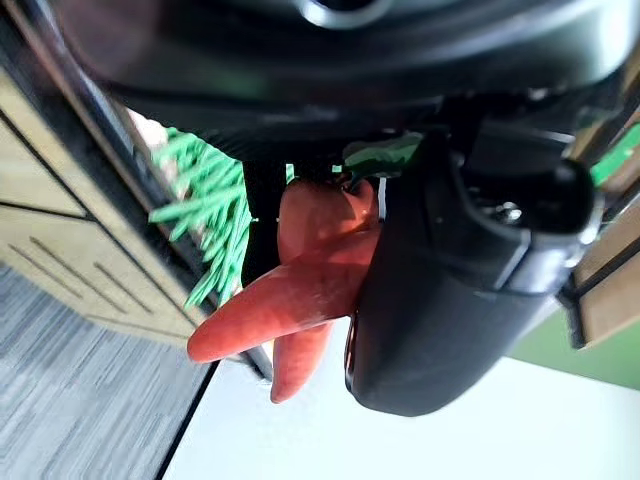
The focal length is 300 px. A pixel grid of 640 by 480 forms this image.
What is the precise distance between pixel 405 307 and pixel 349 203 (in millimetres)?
61

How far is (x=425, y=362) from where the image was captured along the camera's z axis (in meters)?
0.078

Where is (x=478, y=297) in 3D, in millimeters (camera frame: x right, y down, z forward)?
(29, 9, 61)

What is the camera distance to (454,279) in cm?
6.1

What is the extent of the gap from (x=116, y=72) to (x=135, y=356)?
1360 millimetres

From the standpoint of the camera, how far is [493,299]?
61 mm

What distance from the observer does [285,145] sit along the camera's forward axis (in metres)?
0.080

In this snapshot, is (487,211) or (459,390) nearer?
(487,211)

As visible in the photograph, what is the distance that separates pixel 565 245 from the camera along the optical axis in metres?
0.055

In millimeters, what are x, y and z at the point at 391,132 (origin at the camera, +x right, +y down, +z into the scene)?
(11, -24, 61)

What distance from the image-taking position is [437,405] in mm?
91

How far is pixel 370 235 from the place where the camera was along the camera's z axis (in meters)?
0.113

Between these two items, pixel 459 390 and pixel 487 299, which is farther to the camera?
pixel 459 390

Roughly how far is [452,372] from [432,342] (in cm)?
1.3

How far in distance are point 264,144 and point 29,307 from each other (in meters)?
1.055

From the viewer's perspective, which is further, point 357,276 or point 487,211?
point 357,276

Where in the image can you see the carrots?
(290, 290)

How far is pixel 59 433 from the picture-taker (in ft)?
2.940
